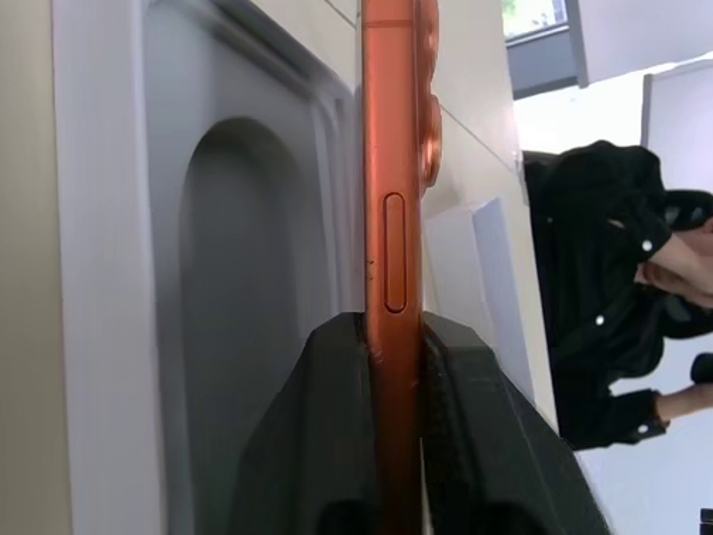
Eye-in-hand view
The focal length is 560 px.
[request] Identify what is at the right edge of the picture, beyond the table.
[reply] It is a person wearing a black shirt with white buttons.
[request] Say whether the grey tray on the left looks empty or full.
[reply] The part of the grey tray that can be seen looks empty.
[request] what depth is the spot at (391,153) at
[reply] Approximately 3.4 inches
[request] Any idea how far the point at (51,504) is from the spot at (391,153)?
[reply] Approximately 3.0 inches
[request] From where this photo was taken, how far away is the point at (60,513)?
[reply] Approximately 3.4 inches
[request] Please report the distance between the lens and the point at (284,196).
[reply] Approximately 6.0 inches
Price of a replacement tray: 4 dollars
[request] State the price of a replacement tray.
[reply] A replacement tray costs 4 dollars.
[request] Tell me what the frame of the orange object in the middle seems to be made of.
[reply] It seems to be made of metal with a smooth orange finish.
